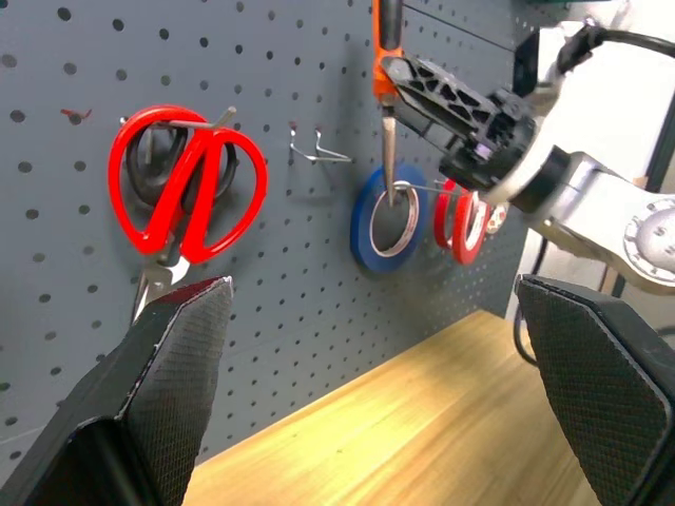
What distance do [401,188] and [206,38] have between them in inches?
8.59

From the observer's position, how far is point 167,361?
70 mm

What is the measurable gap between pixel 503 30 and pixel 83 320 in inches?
20.08

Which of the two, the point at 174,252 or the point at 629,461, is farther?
the point at 174,252

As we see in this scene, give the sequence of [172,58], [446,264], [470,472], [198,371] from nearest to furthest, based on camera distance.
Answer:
[198,371], [172,58], [470,472], [446,264]

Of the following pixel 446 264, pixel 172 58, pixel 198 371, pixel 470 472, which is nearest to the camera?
pixel 198 371

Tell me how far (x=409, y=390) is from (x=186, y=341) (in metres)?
0.447

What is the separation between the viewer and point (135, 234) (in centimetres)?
22.2

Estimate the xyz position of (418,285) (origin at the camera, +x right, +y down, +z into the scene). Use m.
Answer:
(0.104, 0.040, 0.516)

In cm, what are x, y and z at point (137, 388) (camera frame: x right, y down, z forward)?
(-2.9, 2.0, 6.2)

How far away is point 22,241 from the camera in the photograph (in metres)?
0.211

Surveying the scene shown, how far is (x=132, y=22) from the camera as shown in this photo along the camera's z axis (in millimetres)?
216

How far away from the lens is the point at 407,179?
0.412 meters

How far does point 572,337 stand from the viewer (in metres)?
0.081

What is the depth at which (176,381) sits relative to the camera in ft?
0.236

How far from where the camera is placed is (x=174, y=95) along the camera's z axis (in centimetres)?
24.1

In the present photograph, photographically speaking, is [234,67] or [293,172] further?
[293,172]

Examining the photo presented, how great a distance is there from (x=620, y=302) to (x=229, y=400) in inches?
13.17

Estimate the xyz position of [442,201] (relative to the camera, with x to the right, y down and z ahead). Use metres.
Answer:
(0.120, -0.058, 0.462)

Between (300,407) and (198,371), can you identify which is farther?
(300,407)

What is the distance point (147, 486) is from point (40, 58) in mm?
214

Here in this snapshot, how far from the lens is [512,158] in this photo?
260mm

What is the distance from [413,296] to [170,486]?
0.468 metres
